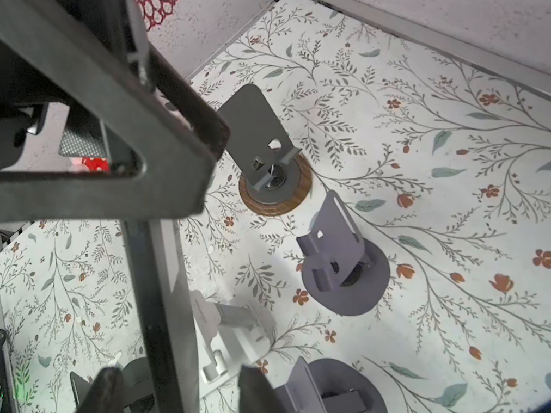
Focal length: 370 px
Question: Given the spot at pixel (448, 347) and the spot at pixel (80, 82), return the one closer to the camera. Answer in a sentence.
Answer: The spot at pixel (80, 82) is in front.

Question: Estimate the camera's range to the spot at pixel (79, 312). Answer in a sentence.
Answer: It's roughly 477mm from the lens.

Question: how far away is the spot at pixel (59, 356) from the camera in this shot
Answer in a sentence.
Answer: Its depth is about 457mm.

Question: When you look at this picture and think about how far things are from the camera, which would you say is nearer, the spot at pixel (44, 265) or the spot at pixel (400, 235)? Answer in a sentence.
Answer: It's the spot at pixel (400, 235).

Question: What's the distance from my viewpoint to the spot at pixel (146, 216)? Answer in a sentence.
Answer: I'd estimate 72mm.

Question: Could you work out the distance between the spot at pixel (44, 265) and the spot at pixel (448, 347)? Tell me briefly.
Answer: Roughly 536mm.

